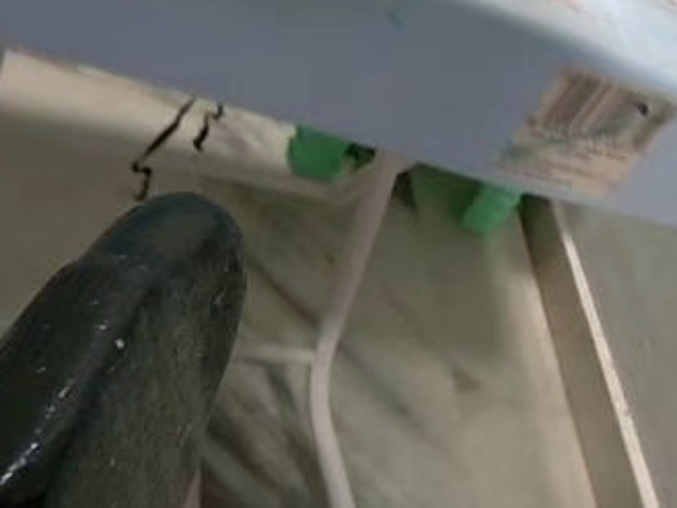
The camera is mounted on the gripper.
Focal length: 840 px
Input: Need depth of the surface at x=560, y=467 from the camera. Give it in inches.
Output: 38.4 in
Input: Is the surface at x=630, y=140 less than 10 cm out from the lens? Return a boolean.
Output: false
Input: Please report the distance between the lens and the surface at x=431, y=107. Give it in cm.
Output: 17.3 cm
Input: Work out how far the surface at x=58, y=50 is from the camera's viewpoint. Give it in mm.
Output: 154 mm
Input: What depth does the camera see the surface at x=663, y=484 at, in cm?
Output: 91.2 cm
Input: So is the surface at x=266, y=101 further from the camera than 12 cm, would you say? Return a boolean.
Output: true
